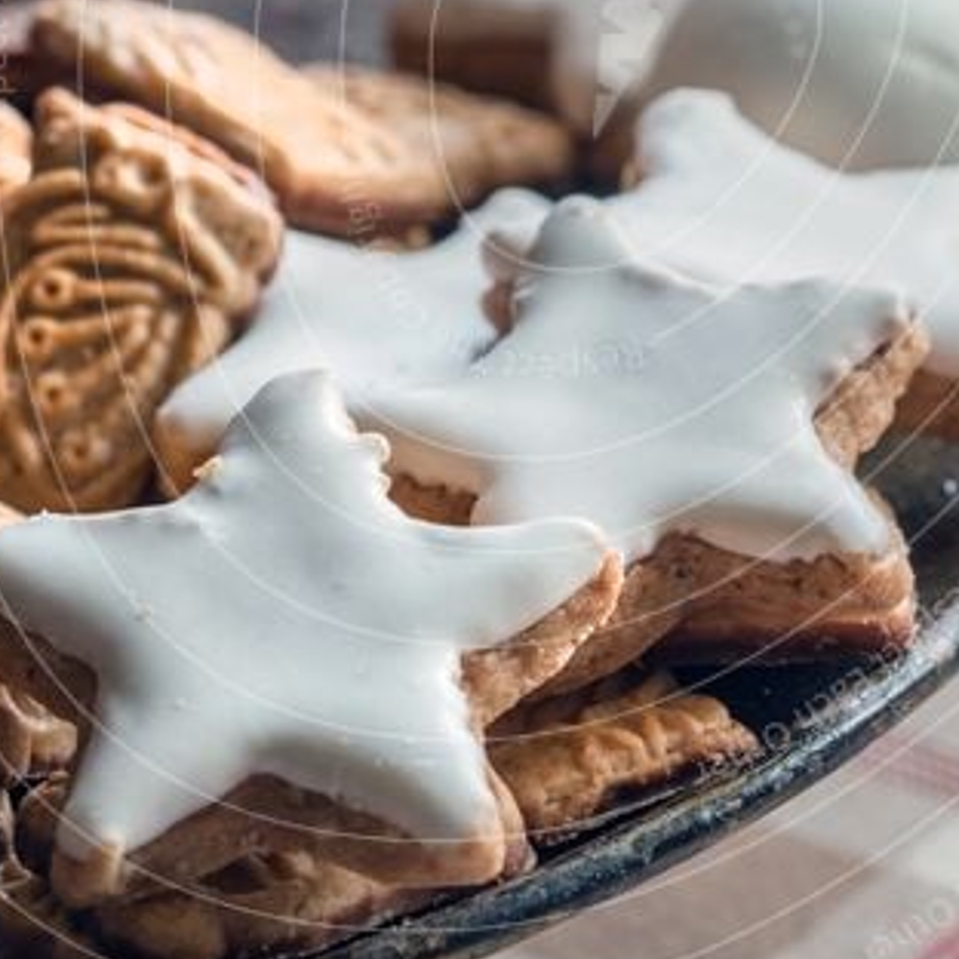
The star-shaped iced cookie at [281, 656] and the white frosted pastry at [932, 59]: which is further from the camera?
Answer: Depth comparison of the star-shaped iced cookie at [281, 656] and the white frosted pastry at [932, 59]: the farther is the white frosted pastry.
